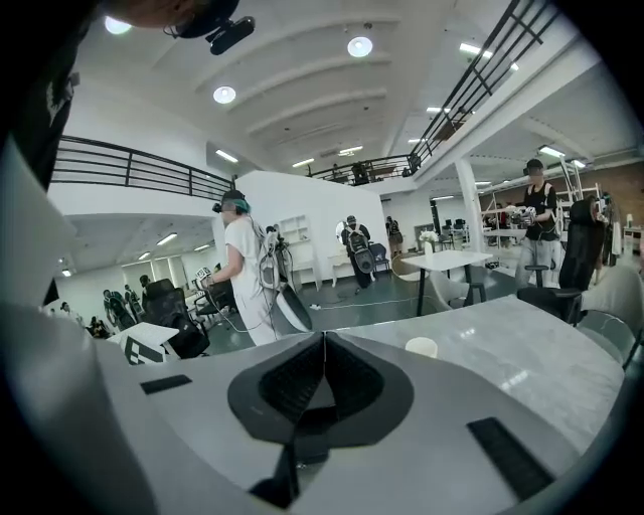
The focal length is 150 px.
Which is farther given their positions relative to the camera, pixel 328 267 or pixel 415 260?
pixel 328 267

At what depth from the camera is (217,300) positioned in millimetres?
2387

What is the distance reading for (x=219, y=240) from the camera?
342.6cm

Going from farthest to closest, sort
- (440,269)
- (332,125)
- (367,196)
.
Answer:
(332,125)
(367,196)
(440,269)

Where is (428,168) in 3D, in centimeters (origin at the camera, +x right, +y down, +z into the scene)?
(302.4, -258.8, 356.8)

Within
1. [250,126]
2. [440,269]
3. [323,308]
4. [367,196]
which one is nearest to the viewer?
[440,269]

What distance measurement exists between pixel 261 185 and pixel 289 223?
1.39 meters

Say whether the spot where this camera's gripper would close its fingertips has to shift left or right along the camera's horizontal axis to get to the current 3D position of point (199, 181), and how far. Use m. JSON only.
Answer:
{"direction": "left", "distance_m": 3.228}

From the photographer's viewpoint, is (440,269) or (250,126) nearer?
(440,269)

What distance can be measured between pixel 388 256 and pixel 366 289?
1.10m

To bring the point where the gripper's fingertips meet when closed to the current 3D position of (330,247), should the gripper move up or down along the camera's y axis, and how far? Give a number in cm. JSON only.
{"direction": "up", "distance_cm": 28.5}

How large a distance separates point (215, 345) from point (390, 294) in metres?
3.16

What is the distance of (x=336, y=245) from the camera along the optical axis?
3.89m

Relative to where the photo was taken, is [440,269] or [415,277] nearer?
[440,269]

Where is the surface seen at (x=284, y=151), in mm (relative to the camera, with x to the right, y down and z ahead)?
(-1918, -5031, 6266)

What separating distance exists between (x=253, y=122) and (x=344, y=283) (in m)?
6.42

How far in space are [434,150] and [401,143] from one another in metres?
3.59

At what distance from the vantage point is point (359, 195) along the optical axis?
12.050 ft

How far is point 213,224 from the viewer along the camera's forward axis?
336.4cm

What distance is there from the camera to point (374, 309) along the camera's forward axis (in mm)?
2344

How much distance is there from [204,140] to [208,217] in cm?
251.2

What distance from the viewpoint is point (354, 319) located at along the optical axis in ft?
7.18

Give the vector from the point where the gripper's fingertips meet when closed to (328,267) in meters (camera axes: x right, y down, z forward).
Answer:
(0.111, 0.215, 3.872)

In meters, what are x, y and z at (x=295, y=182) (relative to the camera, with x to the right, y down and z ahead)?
(-0.767, -1.954, 3.719)

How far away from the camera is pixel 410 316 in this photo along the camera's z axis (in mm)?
1881

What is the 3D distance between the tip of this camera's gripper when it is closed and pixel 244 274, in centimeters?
112.6

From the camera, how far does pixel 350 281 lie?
155.86 inches
